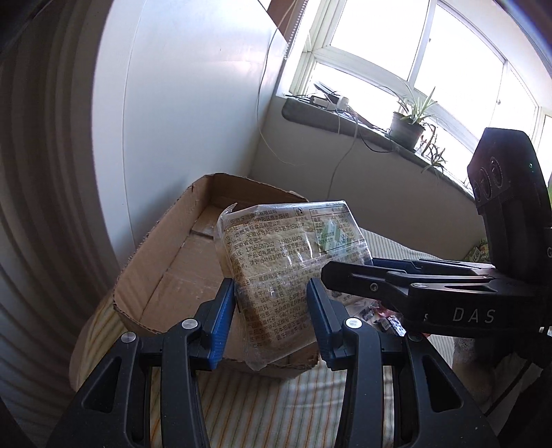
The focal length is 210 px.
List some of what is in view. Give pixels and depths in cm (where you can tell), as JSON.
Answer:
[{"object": "clear-wrapped bread package", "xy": [276, 248]}, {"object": "potted plant", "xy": [409, 128], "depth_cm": 58.4}, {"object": "open cardboard box", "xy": [166, 276], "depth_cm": 21.4}]

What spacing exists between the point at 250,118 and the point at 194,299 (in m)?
0.482

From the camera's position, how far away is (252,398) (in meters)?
0.143

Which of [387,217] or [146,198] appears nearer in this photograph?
[146,198]

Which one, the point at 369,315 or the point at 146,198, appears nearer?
the point at 146,198

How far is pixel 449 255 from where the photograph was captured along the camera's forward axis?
77.7 centimetres

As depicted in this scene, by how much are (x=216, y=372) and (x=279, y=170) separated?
0.697 meters

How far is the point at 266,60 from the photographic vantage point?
1.323 ft

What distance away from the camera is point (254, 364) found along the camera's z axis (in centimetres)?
10.6

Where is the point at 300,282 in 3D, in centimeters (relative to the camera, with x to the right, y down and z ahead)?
(1.7, 3.1, 12.1)

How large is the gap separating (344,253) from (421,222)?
0.821m

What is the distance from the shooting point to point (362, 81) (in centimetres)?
107.5

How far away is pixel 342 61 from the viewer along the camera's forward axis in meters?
1.005

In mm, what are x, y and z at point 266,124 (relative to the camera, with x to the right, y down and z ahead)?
(-19, -362, 678)

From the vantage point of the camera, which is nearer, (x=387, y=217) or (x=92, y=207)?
(x=92, y=207)

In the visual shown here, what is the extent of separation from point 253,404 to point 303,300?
12.0 cm

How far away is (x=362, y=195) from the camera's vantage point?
0.731 metres

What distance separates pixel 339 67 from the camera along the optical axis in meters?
1.046
